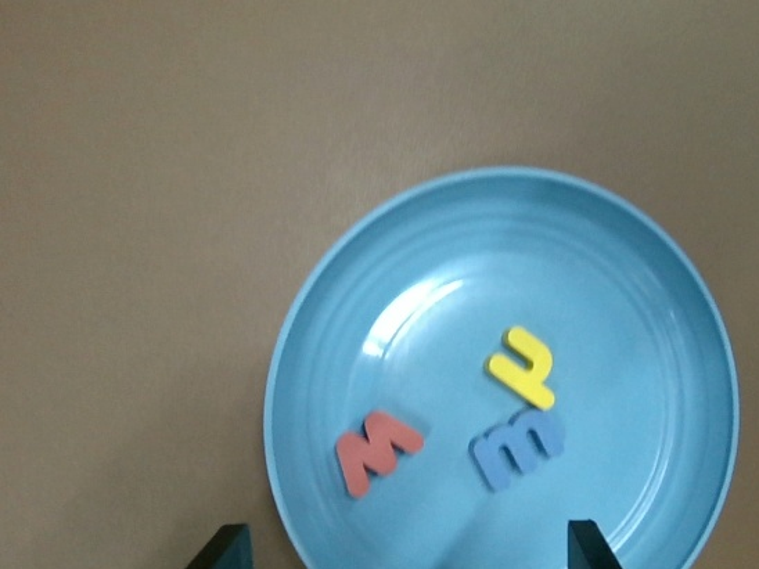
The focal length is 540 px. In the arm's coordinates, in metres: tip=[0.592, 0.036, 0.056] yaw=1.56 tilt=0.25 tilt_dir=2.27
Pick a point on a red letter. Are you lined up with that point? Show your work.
Red letter: at (377, 454)
Where the gripper would land: (392, 485)
Offset right in the picture ≈ -0.006 m
Offset up in the picture ≈ 0.014 m
Picture right, in the arm's axes = (cos(yaw), sin(yaw)) = (cos(1.56), sin(1.56)) = (0.011, 1.000)
Picture up, in the arm's axes = (-sin(yaw), cos(yaw)) = (-1.000, 0.011)
Move = offset right · picture right + offset up · picture up = -0.006 · (0.011, 1.000) + 0.014 · (-1.000, 0.011) = (-0.014, -0.006) m
Goal = tip + move = (0.592, 0.036) + (-0.014, -0.006) = (0.578, 0.030) m
Distance to move = √((-0.014)² + (-0.006)²) = 0.015 m
Lined up (within 0.02 m)? 0.015 < 0.02, so yes
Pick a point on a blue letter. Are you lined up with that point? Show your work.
Blue letter: at (517, 445)
Where the gripper would land: (392, 485)
Offset right in the picture ≈ 0.054 m
Offset up in the picture ≈ 0.015 m
Picture right, in the arm's axes = (cos(yaw), sin(yaw)) = (cos(1.56), sin(1.56)) = (0.011, 1.000)
Picture up, in the arm's axes = (-sin(yaw), cos(yaw)) = (-1.000, 0.011)
Move = offset right · picture right + offset up · picture up = 0.054 · (0.011, 1.000) + 0.015 · (-1.000, 0.011) = (-0.014, 0.054) m
Goal = tip + move = (0.592, 0.036) + (-0.014, 0.054) = (0.578, 0.090) m
Distance to move = √((-0.014)² + 0.054²) = 0.056 m
Lined up (within 0.02 m)? 0.056 ≥ 0.02, so no
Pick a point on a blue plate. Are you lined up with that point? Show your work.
Blue plate: at (623, 317)
Where the gripper would land: (392, 485)
Offset right in the picture ≈ 0.105 m
Offset up in the picture ≈ 0.069 m
Picture right, in the arm's axes = (cos(yaw), sin(yaw)) = (cos(1.56), sin(1.56)) = (0.011, 1.000)
Picture up, in the arm's axes = (-sin(yaw), cos(yaw)) = (-1.000, 0.011)
Move = offset right · picture right + offset up · picture up = 0.105 · (0.011, 1.000) + 0.069 · (-1.000, 0.011) = (-0.068, 0.106) m
Goal = tip + move = (0.592, 0.036) + (-0.068, 0.106) = (0.524, 0.142) m
Distance to move = √((-0.068)² + 0.106²) = 0.126 m
Lined up (within 0.02 m)? 0.126 ≥ 0.02, so no
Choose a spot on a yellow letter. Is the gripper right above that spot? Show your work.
Yellow letter: at (520, 373)
Where the gripper would land: (392, 485)
Offset right in the picture ≈ 0.055 m
Offset up in the picture ≈ 0.046 m
Picture right, in the arm's axes = (cos(yaw), sin(yaw)) = (cos(1.56), sin(1.56)) = (0.011, 1.000)
Picture up, in the arm's axes = (-sin(yaw), cos(yaw)) = (-1.000, 0.011)
Move = offset right · picture right + offset up · picture up = 0.055 · (0.011, 1.000) + 0.046 · (-1.000, 0.011) = (-0.045, 0.056) m
Goal = tip + move = (0.592, 0.036) + (-0.045, 0.056) = (0.547, 0.092) m
Distance to move = √((-0.045)² + 0.056²) = 0.072 m
Lined up (within 0.02 m)? 0.072 ≥ 0.02, so no
